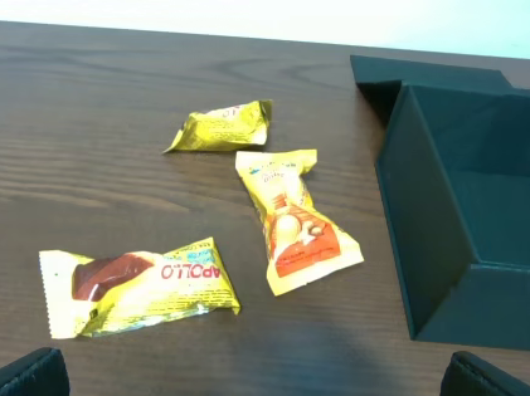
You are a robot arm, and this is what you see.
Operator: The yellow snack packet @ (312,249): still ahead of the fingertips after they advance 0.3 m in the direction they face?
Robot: No.
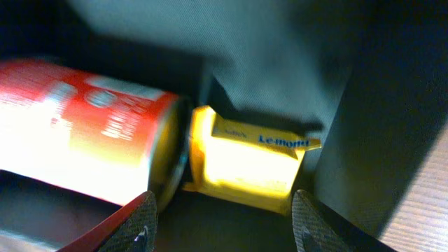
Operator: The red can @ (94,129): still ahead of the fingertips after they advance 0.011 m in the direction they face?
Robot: Yes.
